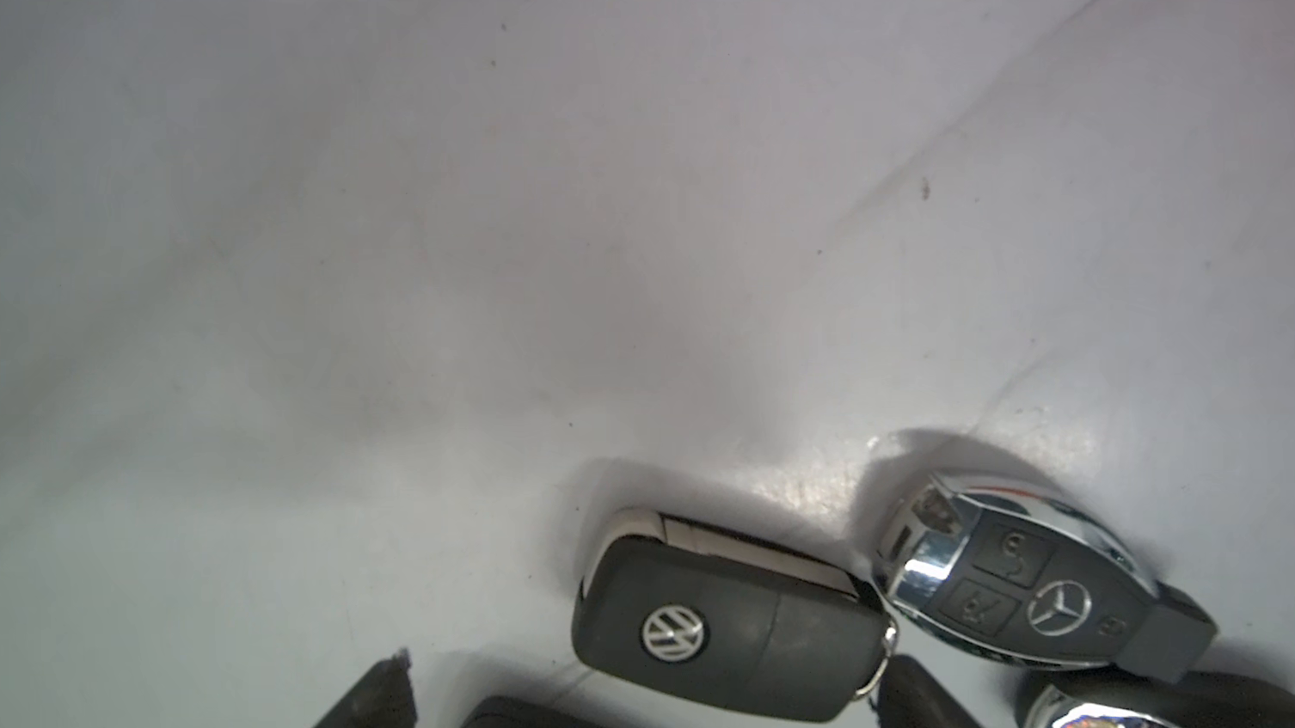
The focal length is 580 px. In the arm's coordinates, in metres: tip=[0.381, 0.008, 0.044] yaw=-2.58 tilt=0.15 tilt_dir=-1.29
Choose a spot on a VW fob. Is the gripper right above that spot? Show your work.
VW fob: pixel (727, 628)
Going straight down, the gripper lands at: (625, 597)
Error right in the image ≈ 0.021 m
Error up in the image ≈ -0.008 m
Image right, in the arm's axes = (cos(yaw), sin(yaw)) = (cos(-2.58), sin(-2.58)) = (-0.846, -0.533)
Image up, in the arm's axes = (-sin(yaw), cos(yaw)) = (0.533, -0.846)
Move = error right · image right + error up · image up = 0.021 · (-0.846, -0.533) + (-0.008) · (0.533, -0.846) = (-0.022, -0.004) m
New position = tip + move = (0.381, 0.008) + (-0.022, -0.004) = (0.359, 0.004) m
Distance to move = √((-0.022)² + (-0.004)²) = 0.022 m
Lined up (within 0.02 m)? 0.022 ≥ 0.02, so no
